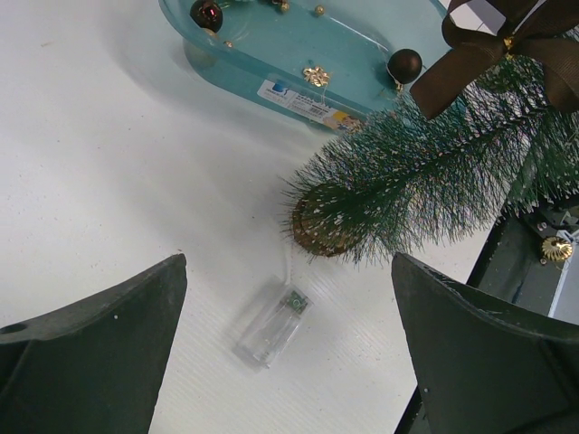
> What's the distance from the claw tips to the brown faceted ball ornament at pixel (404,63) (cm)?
About 43.7 cm
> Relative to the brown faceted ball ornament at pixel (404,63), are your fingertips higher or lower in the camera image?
Lower
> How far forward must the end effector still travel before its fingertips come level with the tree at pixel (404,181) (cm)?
About 10.7 cm
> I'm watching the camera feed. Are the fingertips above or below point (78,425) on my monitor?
Above
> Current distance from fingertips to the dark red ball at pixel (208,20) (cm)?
About 35.6 cm
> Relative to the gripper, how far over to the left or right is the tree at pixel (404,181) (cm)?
8.6 cm right
